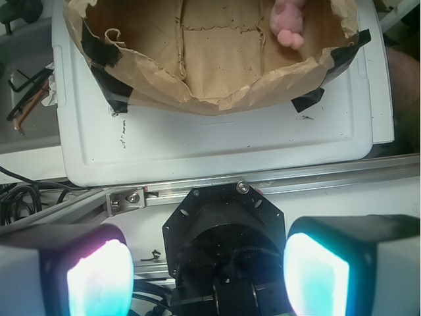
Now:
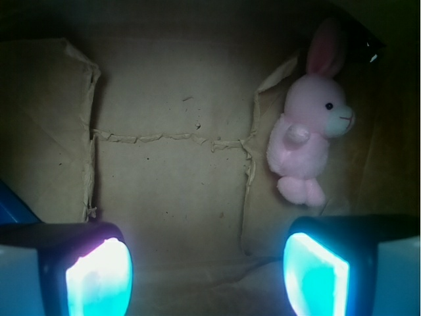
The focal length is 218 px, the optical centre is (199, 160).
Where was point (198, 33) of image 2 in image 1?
out of view
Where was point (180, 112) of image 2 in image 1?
[222, 14]
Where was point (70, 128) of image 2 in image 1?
[169, 25]
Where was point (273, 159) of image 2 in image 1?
[272, 23]
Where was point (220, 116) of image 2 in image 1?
[244, 14]
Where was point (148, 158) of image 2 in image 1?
[208, 38]
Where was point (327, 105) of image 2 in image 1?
out of view
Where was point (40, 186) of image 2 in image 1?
[155, 53]
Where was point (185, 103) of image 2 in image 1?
[225, 9]
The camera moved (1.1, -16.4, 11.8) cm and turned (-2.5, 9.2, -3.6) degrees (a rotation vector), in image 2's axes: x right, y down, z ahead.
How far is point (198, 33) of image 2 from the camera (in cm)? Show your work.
Match in image 1: out of view, so can't triangulate
Estimated depth ≈ 13.4 cm
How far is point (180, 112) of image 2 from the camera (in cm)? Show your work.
Match in image 1: (222, 14)
Lens distortion: too large to triangulate
Estimated depth ≈ 14.2 cm
